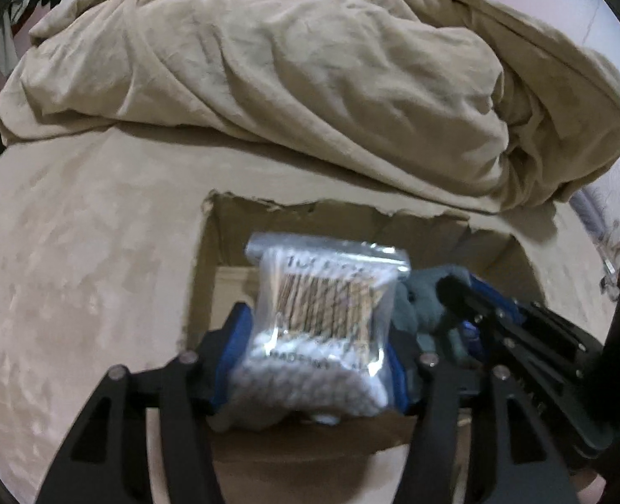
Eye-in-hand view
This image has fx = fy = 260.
> So how far away from us is the grey toy near (426, 305) in this picture? No need to be exact.
6 in
> Work out how far pixel (190, 371) is from the grey toy near (426, 305). No need to be exact.
5 in
> Tell me how far into the scene the crumpled beige duvet near (308, 80) sits, measured from the camera. No need to be exact.
8 in
> Given 2.5 in, is the open cardboard box near (291, 217) nearer the camera than that?
no
> Does the camera see pixel (190, 371) at a greater distance than pixel (241, 29)?
no
> distance from camera to pixel (411, 126)? No need to be exact.
9 in
> If I'm looking through this camera, how far away is pixel (478, 210)? No need to be exact.
13 in
> Which is the more faraway one, pixel (371, 57) or pixel (388, 303)?
pixel (371, 57)
